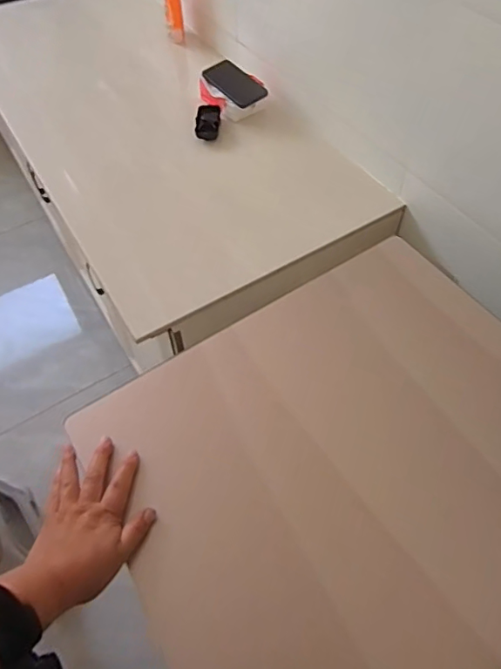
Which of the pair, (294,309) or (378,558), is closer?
(378,558)

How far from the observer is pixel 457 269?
91.2 centimetres

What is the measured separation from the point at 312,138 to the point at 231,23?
390 mm

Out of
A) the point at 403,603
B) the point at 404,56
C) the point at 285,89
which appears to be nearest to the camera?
the point at 403,603

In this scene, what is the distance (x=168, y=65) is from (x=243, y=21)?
54.8 centimetres

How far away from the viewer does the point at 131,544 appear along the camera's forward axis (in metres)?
0.517

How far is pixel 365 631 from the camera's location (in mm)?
506

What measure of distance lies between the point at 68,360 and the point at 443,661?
1285 millimetres

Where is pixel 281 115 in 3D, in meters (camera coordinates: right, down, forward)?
(0.066, -0.459, 1.021)

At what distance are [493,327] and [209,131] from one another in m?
0.667

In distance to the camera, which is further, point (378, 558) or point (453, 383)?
point (453, 383)

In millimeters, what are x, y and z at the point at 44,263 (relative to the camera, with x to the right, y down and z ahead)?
(-710, -252, 1786)

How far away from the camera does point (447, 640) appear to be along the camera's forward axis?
0.489 metres

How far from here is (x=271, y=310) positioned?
0.669 m

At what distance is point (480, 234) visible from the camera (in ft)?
2.771

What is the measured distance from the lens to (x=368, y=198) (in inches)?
38.02

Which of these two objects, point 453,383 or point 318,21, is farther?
point 318,21

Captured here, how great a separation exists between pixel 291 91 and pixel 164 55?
2.409 ft

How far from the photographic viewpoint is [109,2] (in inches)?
56.50

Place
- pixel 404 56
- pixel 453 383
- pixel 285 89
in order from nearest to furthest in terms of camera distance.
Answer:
1. pixel 453 383
2. pixel 404 56
3. pixel 285 89

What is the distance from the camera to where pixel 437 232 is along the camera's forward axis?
901mm

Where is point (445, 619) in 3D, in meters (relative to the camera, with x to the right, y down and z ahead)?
(0.178, 0.255, 0.493)

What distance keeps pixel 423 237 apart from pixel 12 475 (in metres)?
1.148
